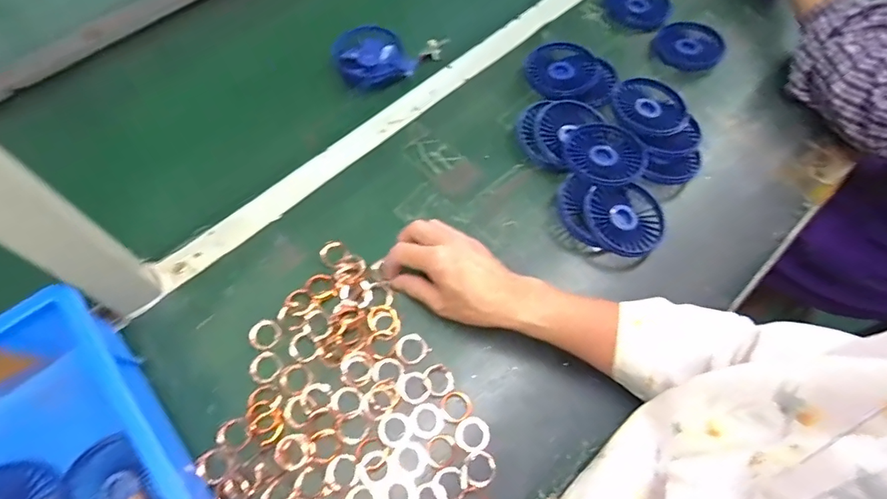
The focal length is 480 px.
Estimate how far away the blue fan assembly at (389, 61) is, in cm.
63.6
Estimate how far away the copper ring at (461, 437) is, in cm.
43.1
